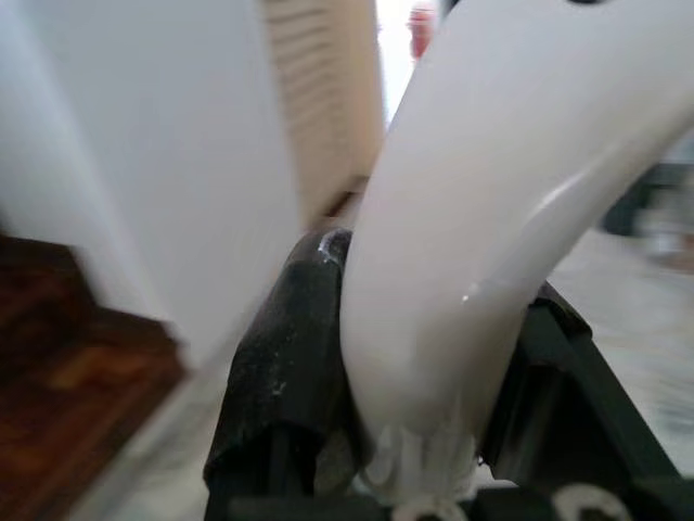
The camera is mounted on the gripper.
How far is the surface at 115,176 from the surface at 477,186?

33.6in

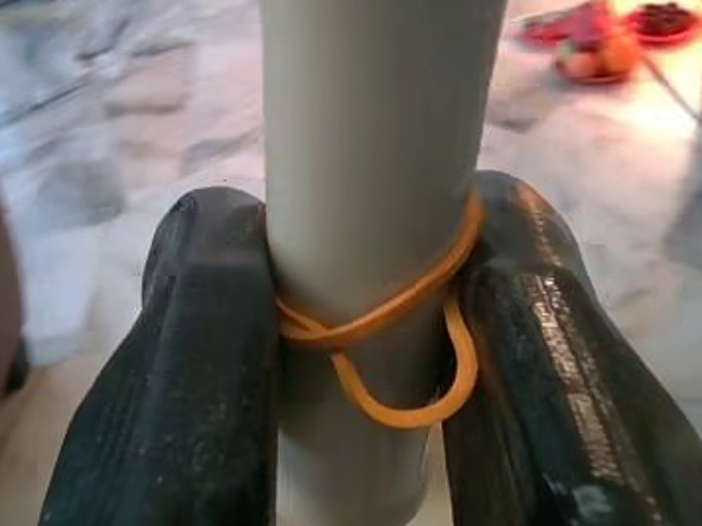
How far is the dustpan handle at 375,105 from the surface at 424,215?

0.5in

